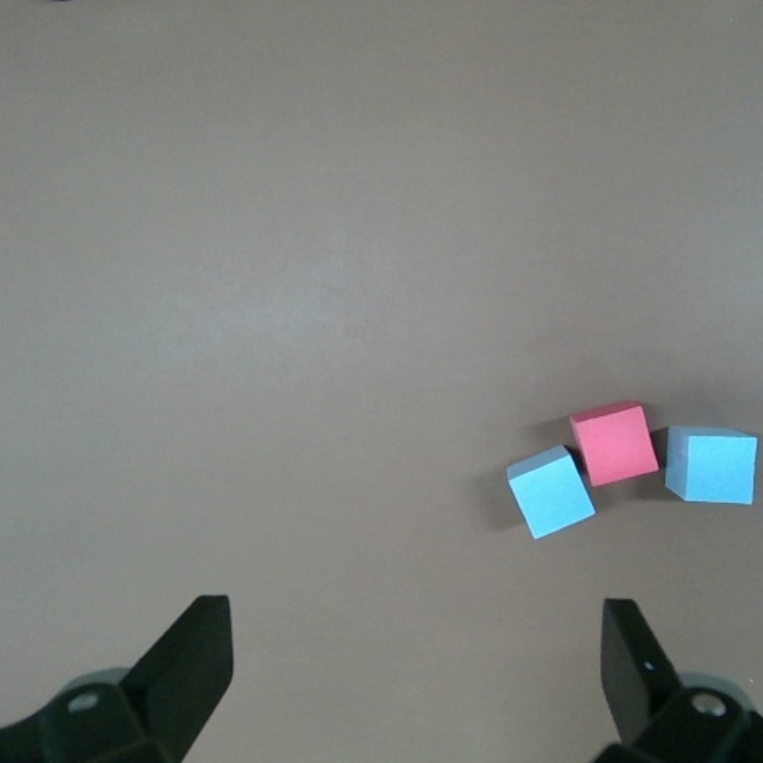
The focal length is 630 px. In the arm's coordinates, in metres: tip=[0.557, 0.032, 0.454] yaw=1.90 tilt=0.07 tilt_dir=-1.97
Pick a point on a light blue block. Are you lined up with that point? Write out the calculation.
Light blue block: pixel (545, 483)
Going straight down, the gripper lands at: (471, 440)
Offset right in the image ≈ 0.068 m
Offset up in the image ≈ -0.034 m
Image right, in the arm's axes = (cos(yaw), sin(yaw)) = (cos(1.90), sin(1.90)) = (-0.323, 0.946)
Image up, in the arm's axes = (-sin(yaw), cos(yaw)) = (-0.946, -0.323)
Move = offset right × image right + offset up × image up = 0.068 × (-0.323, 0.946) + (-0.034) × (-0.946, -0.323) = (0.010, 0.075) m
Goal = tip + move = (0.557, 0.032) + (0.010, 0.075) = (0.567, 0.107) m
Distance to move = √(0.010² + 0.075²) = 0.076 m
Lined up (within 0.02 m)? 0.076 ≥ 0.02, so no
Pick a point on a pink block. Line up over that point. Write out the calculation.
Pink block: pixel (610, 435)
Going straight down, the gripper lands at: (471, 440)
Offset right in the image ≈ 0.126 m
Offset up in the image ≈ 0.010 m
Image right, in the arm's axes = (cos(yaw), sin(yaw)) = (cos(1.90), sin(1.90)) = (-0.323, 0.946)
Image up, in the arm's axes = (-sin(yaw), cos(yaw)) = (-0.946, -0.323)
Move = offset right × image right + offset up × image up = 0.126 × (-0.323, 0.946) + 0.010 × (-0.946, -0.323) = (-0.050, 0.116) m
Goal = tip + move = (0.557, 0.032) + (-0.050, 0.116) = (0.507, 0.148) m
Distance to move = √((-0.050)² + 0.116²) = 0.126 m
Lined up before moving (within 0.02 m)? 0.126 ≥ 0.02, so no
